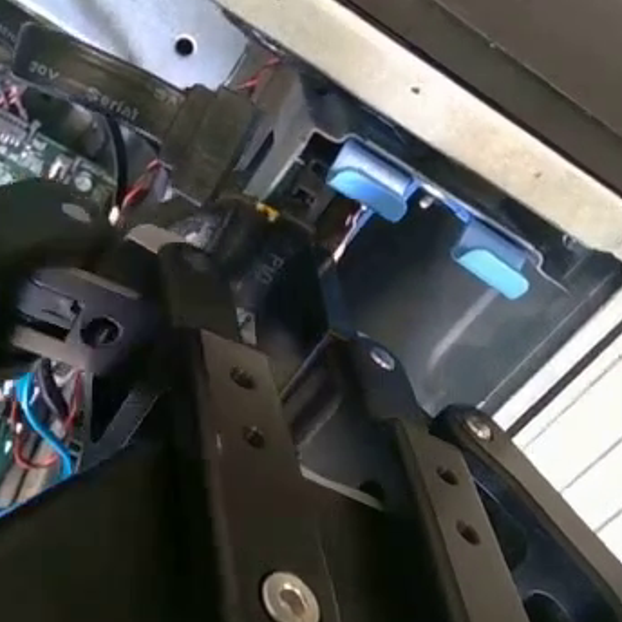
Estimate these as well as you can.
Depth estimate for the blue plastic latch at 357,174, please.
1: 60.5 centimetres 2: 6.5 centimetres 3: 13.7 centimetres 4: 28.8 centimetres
3

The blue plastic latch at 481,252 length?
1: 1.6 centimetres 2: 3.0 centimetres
1

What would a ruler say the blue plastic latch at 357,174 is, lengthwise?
1.7 centimetres

